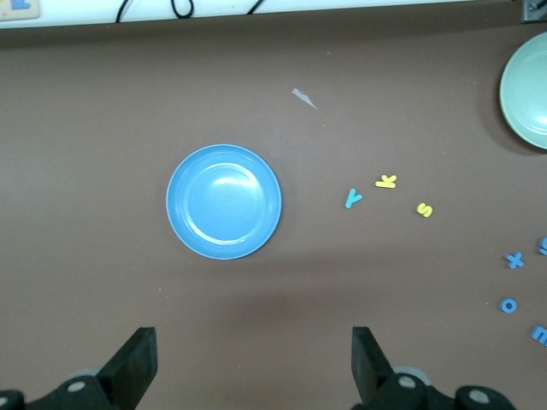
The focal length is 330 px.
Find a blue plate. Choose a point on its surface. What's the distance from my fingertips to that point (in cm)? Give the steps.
Where the fingertips would meet: at (255, 333), depth ≈ 16.4 cm
Blue plate: at (225, 202), depth ≈ 58.4 cm
Ahead = object depth − fingertip depth = 58.4 − 16.4 = 42.0 cm
Right of the fingertips ≈ -7.9 cm
Down from the fingertips ≈ -7.4 cm
Distance = √(ahead² + right² + down²) = √(42.0² + (-7.9)² + (-7.4)²) = 43.4 cm
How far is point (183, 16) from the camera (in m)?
0.58
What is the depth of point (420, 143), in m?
0.57
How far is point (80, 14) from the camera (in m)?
0.58
